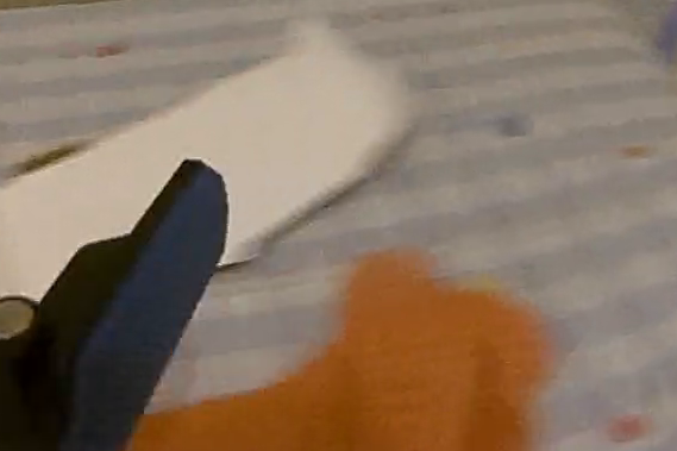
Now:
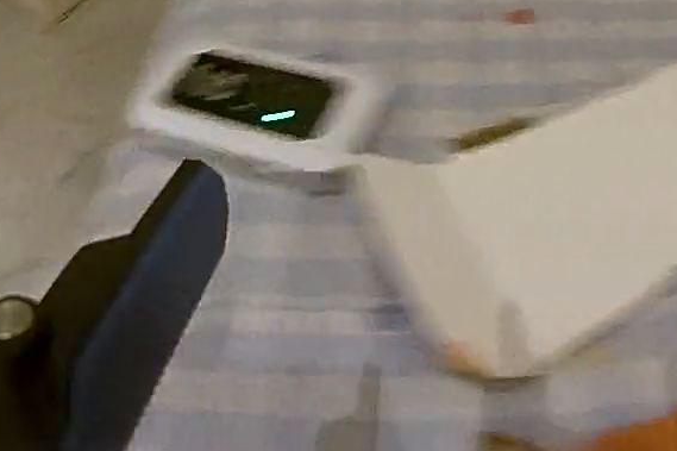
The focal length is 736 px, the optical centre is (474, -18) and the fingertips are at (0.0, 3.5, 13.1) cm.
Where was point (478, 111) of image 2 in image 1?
[46, 139]
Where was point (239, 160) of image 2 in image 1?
out of view
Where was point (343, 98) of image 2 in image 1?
out of view
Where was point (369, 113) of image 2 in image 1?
out of view
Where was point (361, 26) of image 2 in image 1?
out of view
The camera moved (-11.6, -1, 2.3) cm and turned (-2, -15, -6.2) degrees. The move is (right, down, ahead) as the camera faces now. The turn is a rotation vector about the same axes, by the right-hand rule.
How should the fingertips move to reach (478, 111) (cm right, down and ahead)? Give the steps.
In image 1: (46, 139)
Lens distortion: too large to triangulate
Depth ≈ 29.9 cm
Right of the camera = (x − centre x) × depth ÷ focal length = (478 − 474) × 29.9 ÷ 736 = 0.2 cm
Down from the camera = (y − centre y) × depth ÷ focal length = (111 − (-18)) × 29.9 ÷ 736 = 5.2 cm
From the fingertips = (right, down, depth) − fingertips = (0.2, 5.2, 29.9) − (0.0, 3.5, 13.1) = (0.2, 1.7, 16.8) cm
Is that point where the fingertips would close? no
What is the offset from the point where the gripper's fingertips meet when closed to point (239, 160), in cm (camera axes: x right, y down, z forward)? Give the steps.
In image 1: out of view, so can't triangulate
Depth ≈ 25.2 cm
Right of the camera ≈ -8.5 cm
Down from the camera ≈ 6.4 cm
From the fingertips = (right, down, depth) − fingertips = (-8.5, 6.4, 25.2) − (0.0, 3.5, 13.1) = (-8.5, 2.9, 12.1) cm
Is that point where the fingertips would close? no
